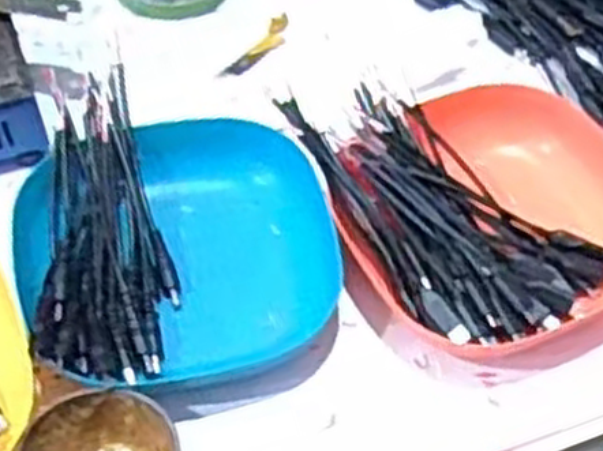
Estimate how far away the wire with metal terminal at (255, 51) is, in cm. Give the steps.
Edge pixels: (286, 13), (225, 77)
Real span ≈ 4.8 cm
Span in the image = sqrt((286 - 225)^2 + (77 - 13)^2) = 88 px
Focal length ≈ 1070 px
Distance from the camera = focal length * real span / span in the image = 1070 * 4.8 / 88 = 58.4 cm
